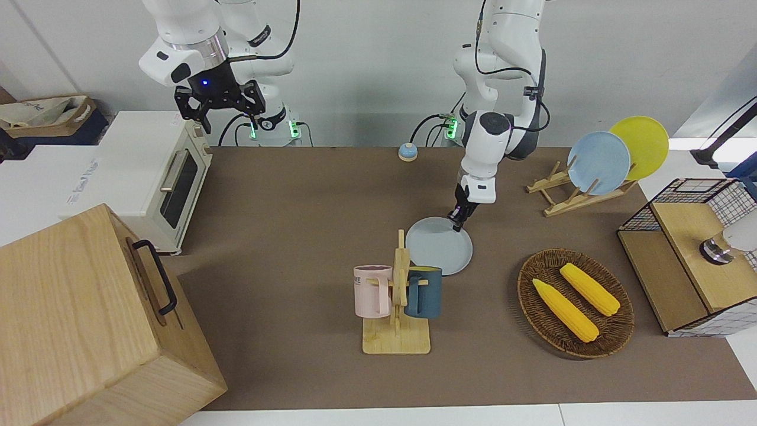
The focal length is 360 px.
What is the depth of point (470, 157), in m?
0.856
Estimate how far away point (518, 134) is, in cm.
87.2
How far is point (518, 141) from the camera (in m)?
0.877
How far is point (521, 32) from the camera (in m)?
0.806
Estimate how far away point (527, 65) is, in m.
0.837
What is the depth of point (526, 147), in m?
0.879
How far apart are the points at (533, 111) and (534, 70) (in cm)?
9.2
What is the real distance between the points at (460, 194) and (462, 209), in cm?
4.3
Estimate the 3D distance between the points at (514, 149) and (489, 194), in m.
0.137
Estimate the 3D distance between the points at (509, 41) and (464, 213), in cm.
42.8
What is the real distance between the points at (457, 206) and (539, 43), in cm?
42.4
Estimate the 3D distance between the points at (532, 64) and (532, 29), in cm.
7.3
